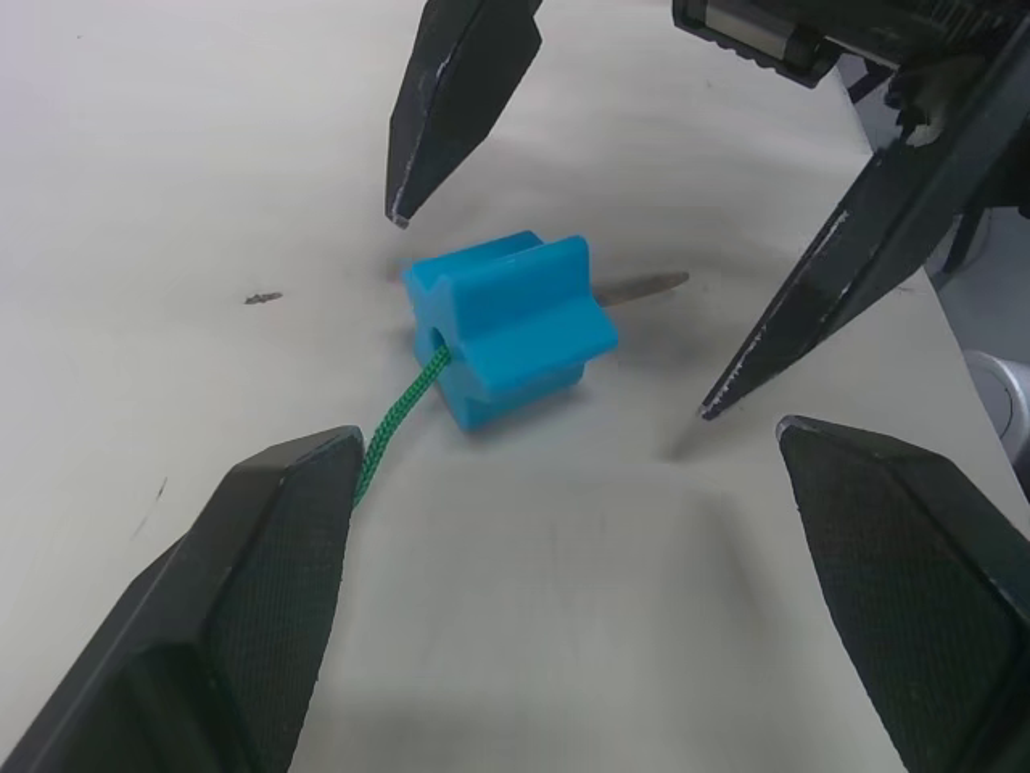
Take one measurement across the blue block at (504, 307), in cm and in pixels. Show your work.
Physical size ≈ 3.2 cm
Opposite edges: (483, 243), (534, 399)
Size in the image = √((534 − 483)² + (399 − 243)²) = 164 px
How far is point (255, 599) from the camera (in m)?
0.06
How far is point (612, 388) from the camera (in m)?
0.13
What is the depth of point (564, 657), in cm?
10.0
